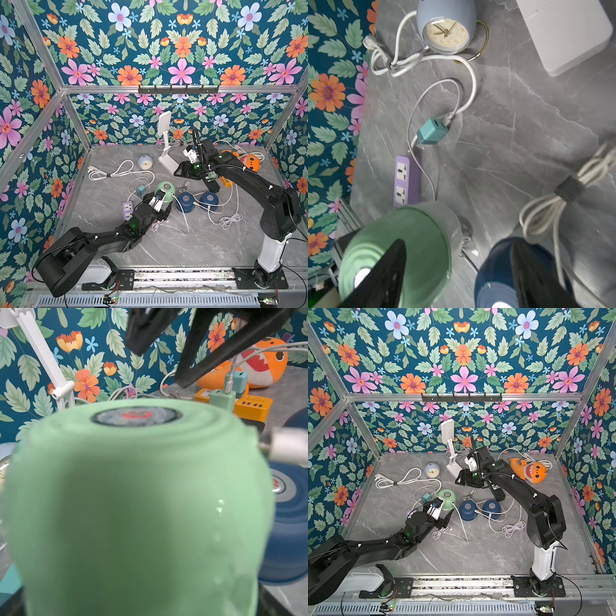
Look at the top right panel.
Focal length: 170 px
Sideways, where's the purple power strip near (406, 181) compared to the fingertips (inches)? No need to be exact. left: 4
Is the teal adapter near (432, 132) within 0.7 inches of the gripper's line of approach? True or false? false
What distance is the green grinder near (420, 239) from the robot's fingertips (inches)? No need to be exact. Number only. 3
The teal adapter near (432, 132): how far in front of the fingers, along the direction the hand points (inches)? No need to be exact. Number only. 9
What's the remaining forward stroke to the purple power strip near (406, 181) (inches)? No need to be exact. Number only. 9
